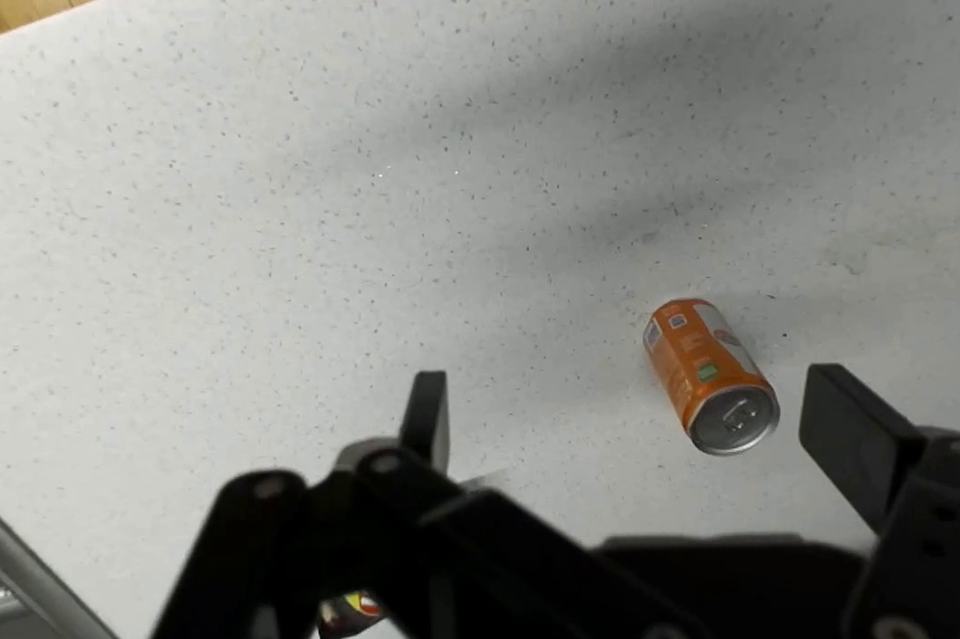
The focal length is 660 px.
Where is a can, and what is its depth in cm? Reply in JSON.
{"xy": [702, 362], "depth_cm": 40.0}
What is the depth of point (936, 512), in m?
0.10
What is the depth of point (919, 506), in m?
0.10
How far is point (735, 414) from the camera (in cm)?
39.6
